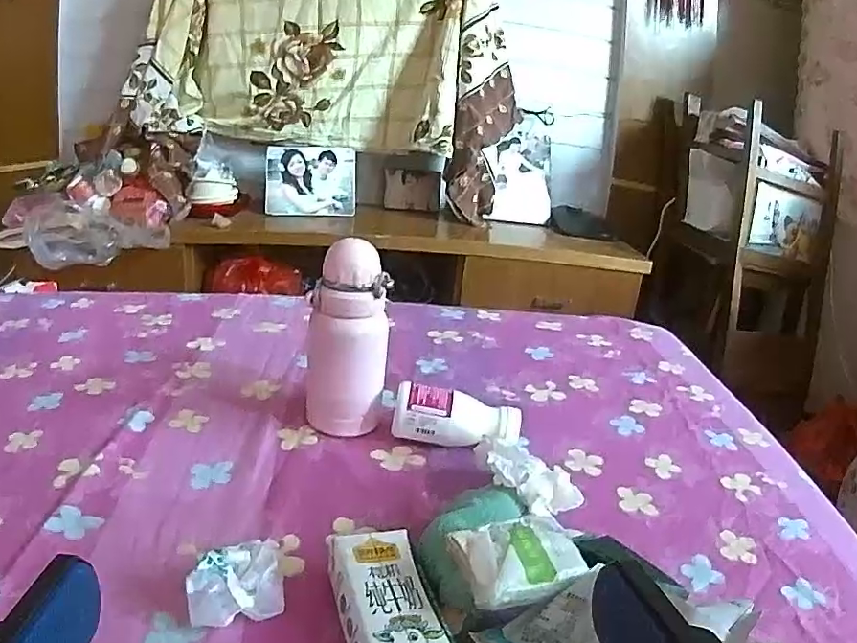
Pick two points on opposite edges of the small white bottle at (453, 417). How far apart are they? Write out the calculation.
Real size ≈ 10.9 cm
Edge pixels: (395, 408), (519, 429)
Size in the image = √((519 − 395)² + (429 − 408)²) = 126 px
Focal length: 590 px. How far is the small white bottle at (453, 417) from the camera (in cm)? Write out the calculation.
Distance = focal length × real size / size in the image = 590 × 10.9 / 126 = 51.0 cm
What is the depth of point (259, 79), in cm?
143.8
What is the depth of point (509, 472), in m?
0.385
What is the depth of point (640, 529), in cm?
41.4
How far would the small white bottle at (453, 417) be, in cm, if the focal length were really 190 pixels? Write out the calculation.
Distance = focal length × real size / size in the image = 190 × 10.9 / 126 = 16.4 cm
